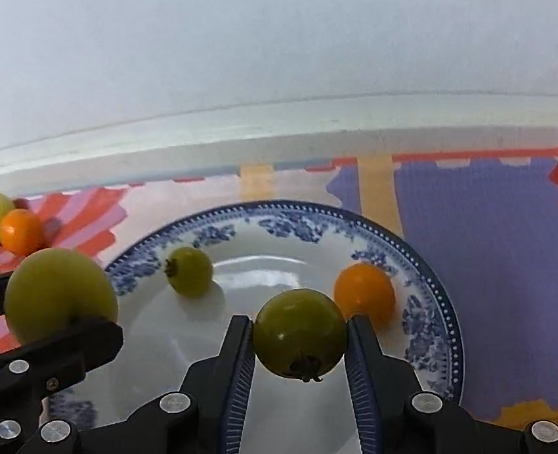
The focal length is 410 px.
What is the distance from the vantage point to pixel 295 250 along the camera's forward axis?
0.801 feet

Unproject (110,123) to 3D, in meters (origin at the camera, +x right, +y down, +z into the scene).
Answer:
(-0.141, -0.084, 0.308)

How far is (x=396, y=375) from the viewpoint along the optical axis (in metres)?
0.09

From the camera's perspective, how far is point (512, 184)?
25.4 centimetres

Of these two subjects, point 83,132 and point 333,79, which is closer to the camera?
point 333,79

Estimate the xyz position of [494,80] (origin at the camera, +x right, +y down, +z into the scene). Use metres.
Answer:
(0.156, -0.106, 0.250)

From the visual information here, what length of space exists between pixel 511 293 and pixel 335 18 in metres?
0.20

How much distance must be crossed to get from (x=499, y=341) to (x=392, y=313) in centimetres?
6.1

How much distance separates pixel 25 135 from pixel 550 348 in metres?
0.44

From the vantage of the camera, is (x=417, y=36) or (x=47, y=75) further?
(x=47, y=75)

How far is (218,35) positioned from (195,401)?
0.24 metres

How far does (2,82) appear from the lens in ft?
0.93

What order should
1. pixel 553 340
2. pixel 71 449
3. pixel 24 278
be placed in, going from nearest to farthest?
pixel 71 449
pixel 24 278
pixel 553 340

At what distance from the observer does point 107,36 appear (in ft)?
0.84

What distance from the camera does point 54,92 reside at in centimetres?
29.0

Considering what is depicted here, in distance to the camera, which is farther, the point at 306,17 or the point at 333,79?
the point at 333,79

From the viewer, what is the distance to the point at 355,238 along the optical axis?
237 millimetres

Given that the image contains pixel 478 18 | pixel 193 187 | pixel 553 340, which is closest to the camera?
pixel 553 340

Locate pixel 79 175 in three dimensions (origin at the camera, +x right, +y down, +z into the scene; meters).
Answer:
(-0.176, -0.044, 0.324)

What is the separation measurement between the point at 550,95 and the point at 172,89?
291 mm

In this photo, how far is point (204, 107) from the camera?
29.3 centimetres

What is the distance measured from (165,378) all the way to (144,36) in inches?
8.90

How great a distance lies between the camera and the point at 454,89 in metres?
0.26
